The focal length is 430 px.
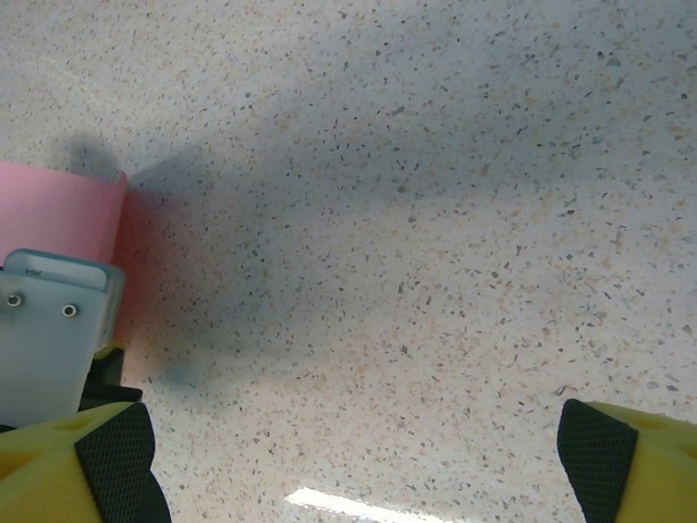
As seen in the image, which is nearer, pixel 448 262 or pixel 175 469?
pixel 448 262

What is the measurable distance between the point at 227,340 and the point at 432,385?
134mm

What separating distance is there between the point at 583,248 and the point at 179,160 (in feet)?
0.86

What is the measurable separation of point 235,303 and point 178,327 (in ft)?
0.17

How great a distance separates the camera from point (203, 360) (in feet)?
0.91

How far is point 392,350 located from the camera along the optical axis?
0.22 m

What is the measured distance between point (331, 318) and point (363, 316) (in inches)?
0.76

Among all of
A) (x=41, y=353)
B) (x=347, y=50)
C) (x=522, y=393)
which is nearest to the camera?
(x=41, y=353)

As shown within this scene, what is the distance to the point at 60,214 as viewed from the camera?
31.9 centimetres

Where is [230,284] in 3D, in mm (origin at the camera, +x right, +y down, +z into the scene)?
(-77, 12, 273)

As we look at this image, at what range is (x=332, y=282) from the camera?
0.792 ft

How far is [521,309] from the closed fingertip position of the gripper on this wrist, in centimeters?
13.1

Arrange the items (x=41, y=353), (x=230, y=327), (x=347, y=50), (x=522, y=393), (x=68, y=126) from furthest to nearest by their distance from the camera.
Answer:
1. (x=68, y=126)
2. (x=230, y=327)
3. (x=347, y=50)
4. (x=522, y=393)
5. (x=41, y=353)

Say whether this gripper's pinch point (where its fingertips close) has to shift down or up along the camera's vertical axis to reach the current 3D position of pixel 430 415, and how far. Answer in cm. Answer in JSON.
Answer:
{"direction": "down", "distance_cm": 4.0}

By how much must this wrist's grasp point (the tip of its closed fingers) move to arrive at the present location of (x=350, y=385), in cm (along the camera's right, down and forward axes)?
(-0.1, 3.0, 13.9)

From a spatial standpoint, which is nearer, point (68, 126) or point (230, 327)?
point (230, 327)

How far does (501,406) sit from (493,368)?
0.058 feet

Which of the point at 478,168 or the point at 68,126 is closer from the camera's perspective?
the point at 478,168

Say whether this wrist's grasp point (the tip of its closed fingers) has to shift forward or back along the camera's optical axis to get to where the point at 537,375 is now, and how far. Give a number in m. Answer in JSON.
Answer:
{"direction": "forward", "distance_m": 0.099}

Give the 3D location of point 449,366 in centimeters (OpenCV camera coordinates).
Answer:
(4.9, 5.0, 21.0)

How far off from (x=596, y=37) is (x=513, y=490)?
0.21m

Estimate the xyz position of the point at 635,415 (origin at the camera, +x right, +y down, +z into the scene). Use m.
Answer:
(0.055, 0.029, 0.082)

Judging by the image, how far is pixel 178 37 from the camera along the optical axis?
313mm

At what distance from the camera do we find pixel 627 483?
0.235 feet

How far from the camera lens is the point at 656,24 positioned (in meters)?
0.18

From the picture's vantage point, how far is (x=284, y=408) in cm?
24.8

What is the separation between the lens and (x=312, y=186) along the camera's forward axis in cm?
25.3
